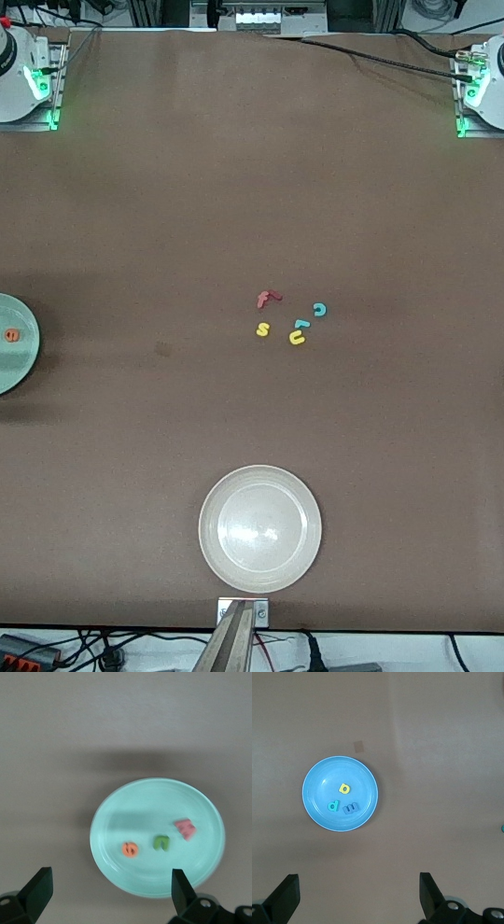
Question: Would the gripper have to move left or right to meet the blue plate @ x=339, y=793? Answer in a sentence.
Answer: To bring the tool in line with the blue plate @ x=339, y=793, nudge it left.

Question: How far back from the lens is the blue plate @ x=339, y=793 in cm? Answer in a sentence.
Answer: The camera's distance to the blue plate @ x=339, y=793 comes out to 55.1 cm.

